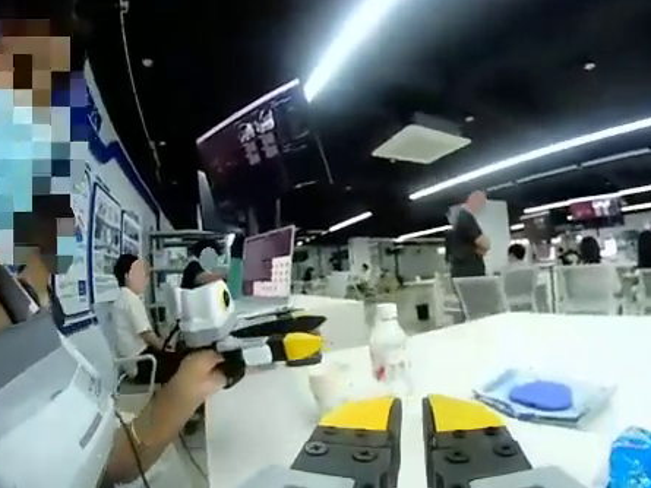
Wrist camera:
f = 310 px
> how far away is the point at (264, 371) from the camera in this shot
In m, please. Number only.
0.744
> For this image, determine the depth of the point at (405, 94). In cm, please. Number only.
304.8
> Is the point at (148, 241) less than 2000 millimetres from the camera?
No
